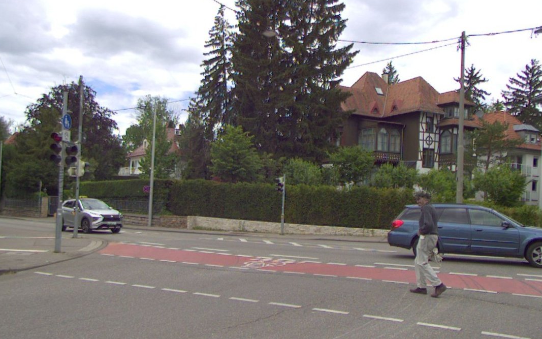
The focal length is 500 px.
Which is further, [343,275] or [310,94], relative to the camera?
[310,94]

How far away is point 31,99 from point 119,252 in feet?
240

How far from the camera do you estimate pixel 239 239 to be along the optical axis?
18065 millimetres

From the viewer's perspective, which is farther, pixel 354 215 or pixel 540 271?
pixel 354 215

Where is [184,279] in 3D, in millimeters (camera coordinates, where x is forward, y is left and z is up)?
(8673, 1545, -1869)

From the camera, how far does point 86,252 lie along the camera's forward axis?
12075 mm

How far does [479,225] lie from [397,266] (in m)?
3.71

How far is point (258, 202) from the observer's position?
3147 cm

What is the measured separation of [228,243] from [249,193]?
16378 mm

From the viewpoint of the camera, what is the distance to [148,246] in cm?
1392

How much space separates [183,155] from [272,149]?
27.9 metres

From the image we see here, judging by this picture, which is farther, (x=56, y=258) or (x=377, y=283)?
(x=56, y=258)

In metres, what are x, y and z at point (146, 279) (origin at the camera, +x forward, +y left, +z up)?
(8.62, 2.22, -1.86)

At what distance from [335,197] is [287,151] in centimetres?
1406

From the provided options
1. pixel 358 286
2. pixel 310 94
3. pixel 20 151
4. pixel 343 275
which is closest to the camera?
pixel 358 286

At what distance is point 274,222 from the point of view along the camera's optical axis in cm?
3039

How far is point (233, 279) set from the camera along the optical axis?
8772 mm

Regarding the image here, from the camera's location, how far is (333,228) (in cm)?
2883

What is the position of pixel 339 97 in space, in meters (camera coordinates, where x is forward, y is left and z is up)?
(47.56, -6.22, 6.34)

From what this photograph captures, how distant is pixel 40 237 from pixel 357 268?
10.2 meters

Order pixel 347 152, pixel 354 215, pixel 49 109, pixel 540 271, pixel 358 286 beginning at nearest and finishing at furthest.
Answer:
pixel 358 286 < pixel 540 271 < pixel 354 215 < pixel 347 152 < pixel 49 109

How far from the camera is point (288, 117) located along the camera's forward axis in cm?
4290

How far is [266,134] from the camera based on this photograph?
42.2 meters
